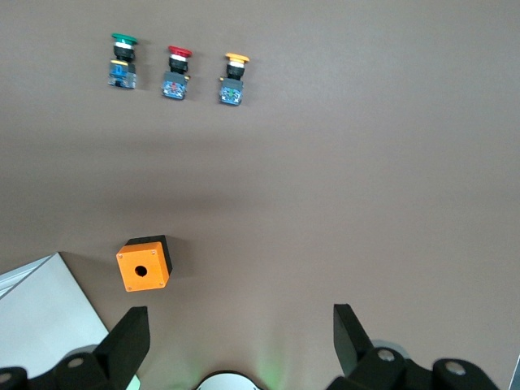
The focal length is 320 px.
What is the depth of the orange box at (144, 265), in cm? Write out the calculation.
Real span ~ 9.4 cm
Edge pixels: (141, 238), (147, 289)
Span in the image = sqrt((147 - 141)**2 + (289 - 238)**2) = 51 px
Distance = focal length * real span / span in the image = 320 * 9.4 / 51 = 59.0 cm
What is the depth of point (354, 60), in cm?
53.1
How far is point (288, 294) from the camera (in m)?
0.661
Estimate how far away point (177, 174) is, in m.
0.575
